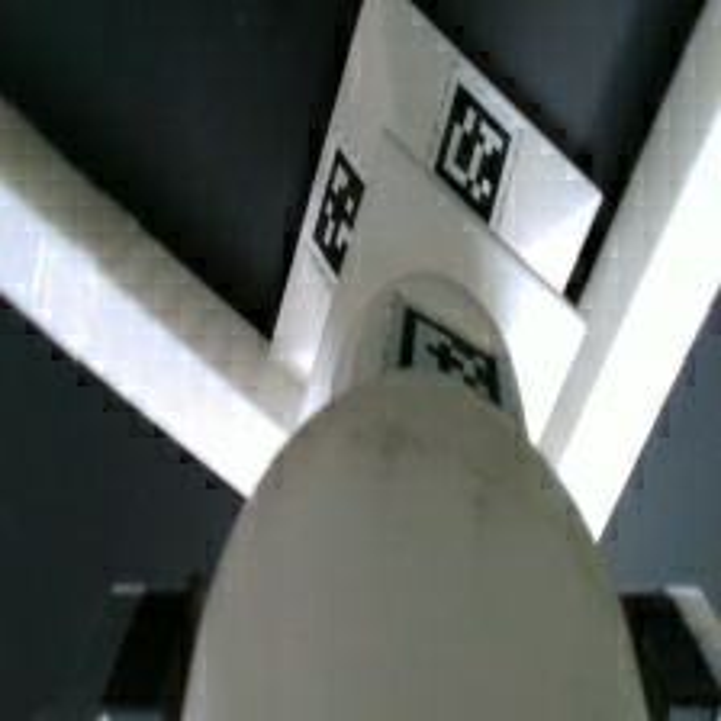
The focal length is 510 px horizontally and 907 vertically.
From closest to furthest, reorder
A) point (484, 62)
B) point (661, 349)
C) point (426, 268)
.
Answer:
point (426, 268)
point (661, 349)
point (484, 62)

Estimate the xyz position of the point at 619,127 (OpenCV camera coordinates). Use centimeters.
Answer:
(8.6, -4.4, 17.3)

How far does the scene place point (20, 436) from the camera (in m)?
0.218

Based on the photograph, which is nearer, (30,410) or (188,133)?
(188,133)

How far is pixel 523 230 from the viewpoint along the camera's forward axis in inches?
6.52

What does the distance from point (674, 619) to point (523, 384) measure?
0.163ft

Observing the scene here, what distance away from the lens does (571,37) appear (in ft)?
0.554

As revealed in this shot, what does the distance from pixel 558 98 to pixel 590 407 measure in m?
0.060

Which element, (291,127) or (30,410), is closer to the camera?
(291,127)

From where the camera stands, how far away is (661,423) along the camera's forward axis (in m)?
0.196

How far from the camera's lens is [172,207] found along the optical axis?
19.0cm

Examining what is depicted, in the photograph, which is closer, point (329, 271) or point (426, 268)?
point (426, 268)

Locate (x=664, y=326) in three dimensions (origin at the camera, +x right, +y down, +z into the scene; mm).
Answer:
(89, -5, 152)

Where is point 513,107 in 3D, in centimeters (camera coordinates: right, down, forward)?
(4.8, -4.6, 16.7)

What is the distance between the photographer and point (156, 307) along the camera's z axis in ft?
0.569

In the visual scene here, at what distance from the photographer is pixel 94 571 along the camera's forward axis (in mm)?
231

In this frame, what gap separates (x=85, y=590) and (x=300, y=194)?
0.148m

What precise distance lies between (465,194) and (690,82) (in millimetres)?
64

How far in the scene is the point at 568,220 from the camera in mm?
168

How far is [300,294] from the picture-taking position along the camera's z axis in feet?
0.605

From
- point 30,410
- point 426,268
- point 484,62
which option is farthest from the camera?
point 30,410

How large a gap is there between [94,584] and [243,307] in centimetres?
10.8

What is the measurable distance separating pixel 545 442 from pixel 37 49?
19.3 centimetres
